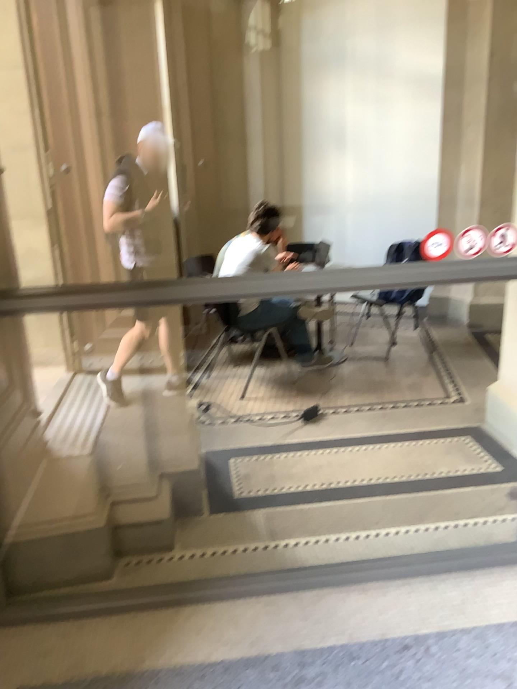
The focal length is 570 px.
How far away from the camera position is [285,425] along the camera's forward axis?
3.50m

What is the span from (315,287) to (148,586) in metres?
1.27

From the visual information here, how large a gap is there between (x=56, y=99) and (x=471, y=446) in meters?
2.62

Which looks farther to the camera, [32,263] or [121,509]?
[121,509]

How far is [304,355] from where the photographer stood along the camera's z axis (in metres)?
4.30

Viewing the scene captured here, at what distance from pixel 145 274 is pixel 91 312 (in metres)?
0.26

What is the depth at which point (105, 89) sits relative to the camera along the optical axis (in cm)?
200

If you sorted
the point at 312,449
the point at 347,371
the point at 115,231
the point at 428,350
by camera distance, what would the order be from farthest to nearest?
the point at 428,350, the point at 347,371, the point at 312,449, the point at 115,231

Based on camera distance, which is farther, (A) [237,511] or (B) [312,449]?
(B) [312,449]

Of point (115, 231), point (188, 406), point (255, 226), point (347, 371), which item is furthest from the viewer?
point (347, 371)

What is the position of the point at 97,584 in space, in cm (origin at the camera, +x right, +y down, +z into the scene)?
(-62, 92, 219)

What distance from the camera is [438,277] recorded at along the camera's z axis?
6.03 ft

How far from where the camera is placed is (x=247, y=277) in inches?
70.6

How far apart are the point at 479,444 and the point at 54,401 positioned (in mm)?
2290

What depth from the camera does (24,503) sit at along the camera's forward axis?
2.12 metres

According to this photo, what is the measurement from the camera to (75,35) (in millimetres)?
1878

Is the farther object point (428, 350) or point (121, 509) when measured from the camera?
point (428, 350)

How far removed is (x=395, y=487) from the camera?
110 inches

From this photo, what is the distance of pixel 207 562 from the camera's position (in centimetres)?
229

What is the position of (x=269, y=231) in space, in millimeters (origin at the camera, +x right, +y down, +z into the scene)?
(66, -760, 3932)

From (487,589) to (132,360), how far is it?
5.22 feet

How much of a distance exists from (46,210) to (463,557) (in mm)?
1995

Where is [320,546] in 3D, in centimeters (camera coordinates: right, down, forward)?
(25, 84, 236)
